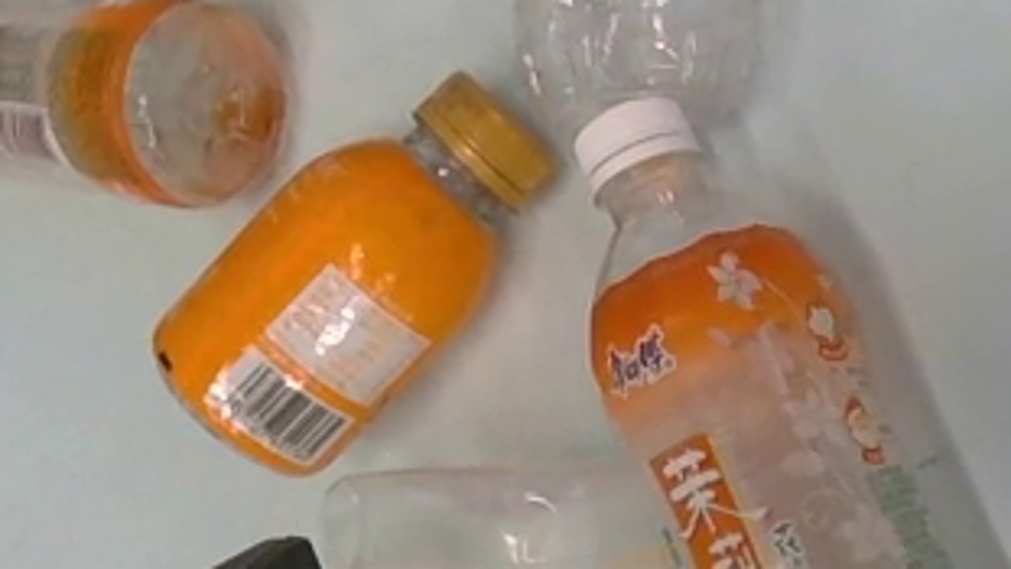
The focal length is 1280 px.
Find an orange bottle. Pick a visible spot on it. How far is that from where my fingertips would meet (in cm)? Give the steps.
Where the fingertips would meet: at (680, 566), depth ≈ 14.9 cm
Orange bottle: at (362, 264), depth ≈ 33.4 cm
Ahead = object depth - fingertip depth = 33.4 - 14.9 = 18.5 cm
Right of the fingertips ≈ -8.5 cm
Down from the fingertips ≈ -5.8 cm
Total distance = √(ahead² + right² + down²) = √(18.5² + (-8.5)² + (-5.8)²) = 21.2 cm
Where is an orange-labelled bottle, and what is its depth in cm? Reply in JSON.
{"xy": [144, 95], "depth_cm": 36.6}
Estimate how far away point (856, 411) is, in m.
0.29
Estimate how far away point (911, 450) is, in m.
0.33
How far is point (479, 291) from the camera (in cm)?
35.9
